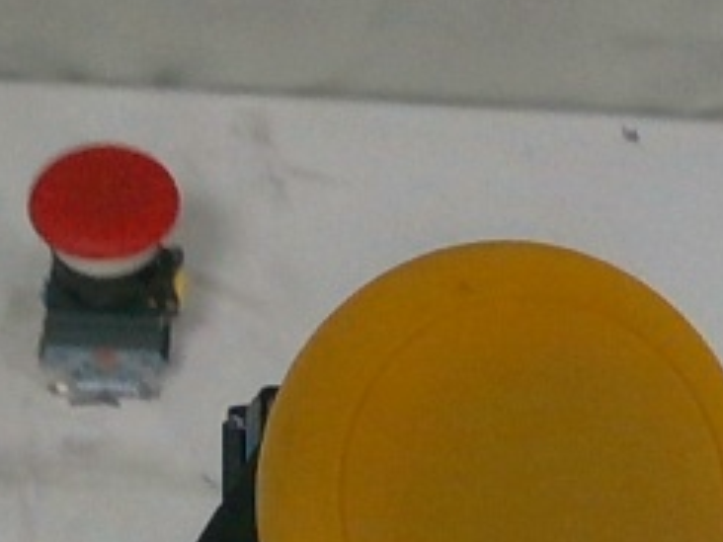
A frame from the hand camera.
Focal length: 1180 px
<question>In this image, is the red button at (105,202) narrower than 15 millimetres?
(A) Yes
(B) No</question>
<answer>(B) No</answer>
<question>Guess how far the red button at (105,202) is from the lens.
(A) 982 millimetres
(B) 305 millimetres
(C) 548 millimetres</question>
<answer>(B) 305 millimetres</answer>
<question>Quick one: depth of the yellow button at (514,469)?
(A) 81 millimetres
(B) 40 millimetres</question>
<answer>(A) 81 millimetres</answer>
